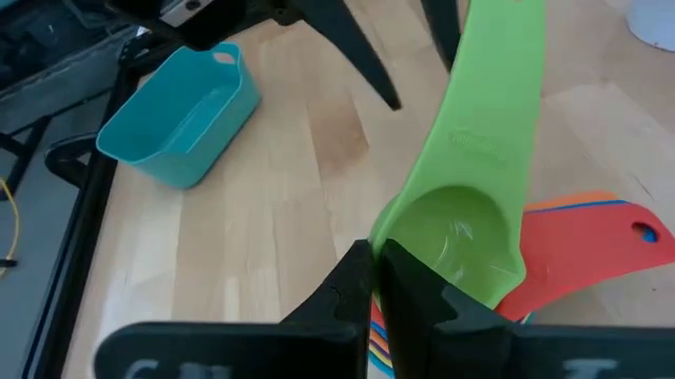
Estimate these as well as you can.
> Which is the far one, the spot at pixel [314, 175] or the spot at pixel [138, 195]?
spot at pixel [138, 195]
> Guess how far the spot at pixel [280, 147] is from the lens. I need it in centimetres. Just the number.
32.8
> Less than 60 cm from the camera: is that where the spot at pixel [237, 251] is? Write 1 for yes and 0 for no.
1
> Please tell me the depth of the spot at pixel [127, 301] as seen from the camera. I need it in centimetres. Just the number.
28.7
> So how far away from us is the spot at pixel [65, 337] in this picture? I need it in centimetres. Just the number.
28.2
